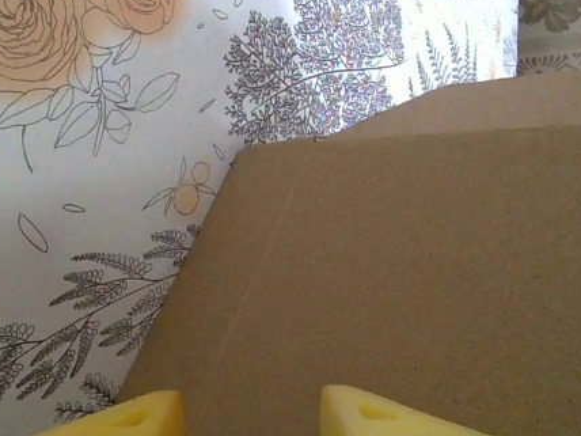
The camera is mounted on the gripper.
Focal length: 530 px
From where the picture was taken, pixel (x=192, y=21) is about 17.2 centimetres away.
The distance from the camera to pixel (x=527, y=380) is 9.7 centimetres.
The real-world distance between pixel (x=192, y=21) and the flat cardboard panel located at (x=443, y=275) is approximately 11.5 centimetres.
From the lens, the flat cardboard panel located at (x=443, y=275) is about 11.7 centimetres away.
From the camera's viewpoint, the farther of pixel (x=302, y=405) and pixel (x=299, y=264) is pixel (x=299, y=264).
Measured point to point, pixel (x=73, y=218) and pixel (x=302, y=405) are 7.9 centimetres apart.
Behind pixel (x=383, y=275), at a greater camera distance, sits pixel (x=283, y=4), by 8.7 centimetres.
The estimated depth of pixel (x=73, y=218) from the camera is 14.3 centimetres.
